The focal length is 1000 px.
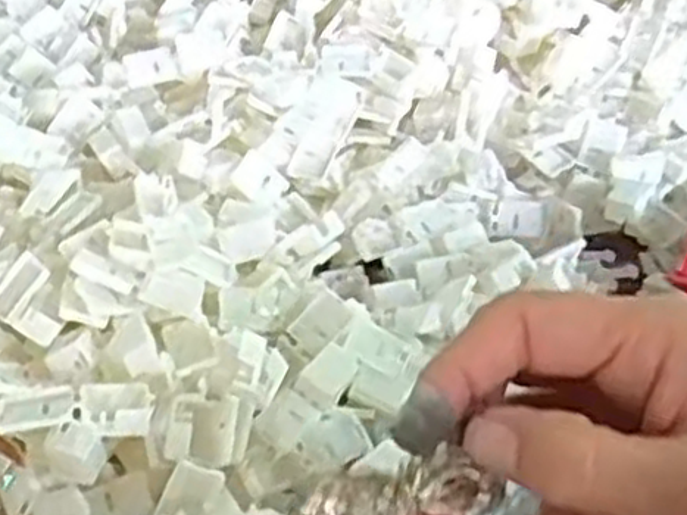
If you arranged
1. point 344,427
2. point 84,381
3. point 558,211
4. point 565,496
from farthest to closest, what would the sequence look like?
point 558,211 > point 344,427 > point 84,381 > point 565,496

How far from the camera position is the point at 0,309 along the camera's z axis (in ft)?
1.340

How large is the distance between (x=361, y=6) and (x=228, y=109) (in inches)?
3.91

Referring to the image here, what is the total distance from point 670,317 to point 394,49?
32.4 cm

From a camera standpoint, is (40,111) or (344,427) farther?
(40,111)

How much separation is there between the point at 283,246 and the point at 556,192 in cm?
16.4

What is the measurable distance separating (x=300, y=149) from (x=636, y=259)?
0.192 meters

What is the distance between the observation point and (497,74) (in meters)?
0.566

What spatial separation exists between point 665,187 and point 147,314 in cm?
29.1

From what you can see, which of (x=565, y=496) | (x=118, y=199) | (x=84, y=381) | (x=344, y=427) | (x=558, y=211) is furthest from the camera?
(x=558, y=211)

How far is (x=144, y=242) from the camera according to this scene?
42.2 centimetres

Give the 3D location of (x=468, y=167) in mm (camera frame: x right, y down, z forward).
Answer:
(66, -48, 529)

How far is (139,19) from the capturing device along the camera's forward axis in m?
0.607

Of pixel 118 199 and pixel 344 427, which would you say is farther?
pixel 118 199

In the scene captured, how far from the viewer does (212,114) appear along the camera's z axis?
1.663 feet

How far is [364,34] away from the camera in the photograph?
0.550m

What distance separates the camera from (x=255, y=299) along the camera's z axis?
0.447 metres

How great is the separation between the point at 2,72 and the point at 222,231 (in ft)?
0.638

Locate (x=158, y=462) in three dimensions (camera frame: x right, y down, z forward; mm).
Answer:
(-71, 79, 387)

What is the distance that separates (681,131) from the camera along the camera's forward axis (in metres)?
0.571

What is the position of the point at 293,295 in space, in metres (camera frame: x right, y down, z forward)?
(-0.023, 0.017, 0.459)

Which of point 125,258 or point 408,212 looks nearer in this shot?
point 125,258

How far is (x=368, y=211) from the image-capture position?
1.732 ft
